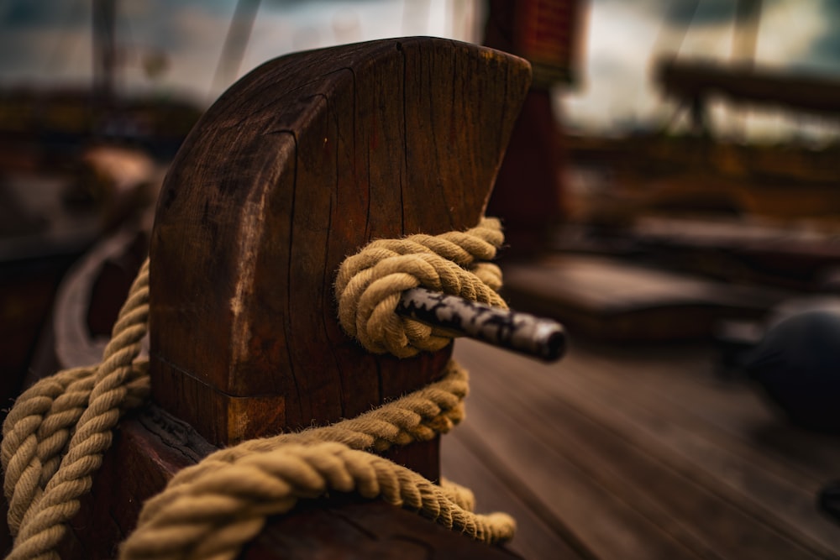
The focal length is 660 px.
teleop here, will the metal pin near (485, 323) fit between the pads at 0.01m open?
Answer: Nope.
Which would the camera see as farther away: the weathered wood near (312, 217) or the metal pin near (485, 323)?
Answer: The weathered wood.
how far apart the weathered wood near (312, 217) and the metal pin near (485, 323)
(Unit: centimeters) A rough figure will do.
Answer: 15cm.
